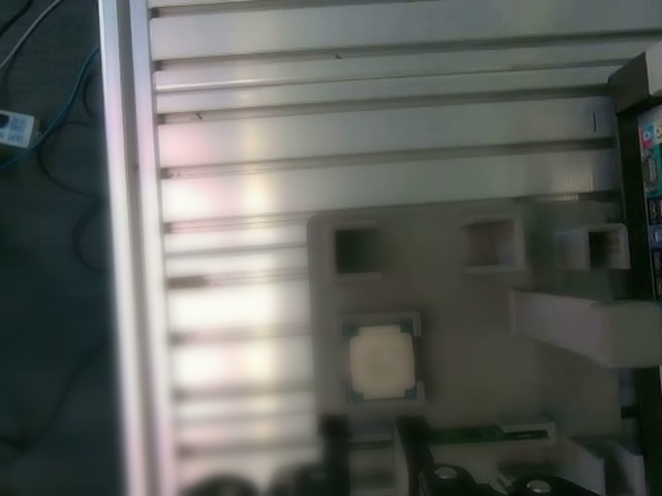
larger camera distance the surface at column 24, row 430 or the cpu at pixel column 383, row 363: surface at column 24, row 430
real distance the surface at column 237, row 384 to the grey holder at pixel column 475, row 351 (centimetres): 17.1
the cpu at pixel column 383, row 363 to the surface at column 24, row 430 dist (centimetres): 116.4
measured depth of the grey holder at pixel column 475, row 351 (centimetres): 36.9
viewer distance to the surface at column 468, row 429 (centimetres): 36.5
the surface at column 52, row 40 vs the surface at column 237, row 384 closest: surface at column 237, row 384
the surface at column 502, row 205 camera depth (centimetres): 37.6
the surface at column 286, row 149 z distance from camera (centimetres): 37.8
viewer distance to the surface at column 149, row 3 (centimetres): 37.9
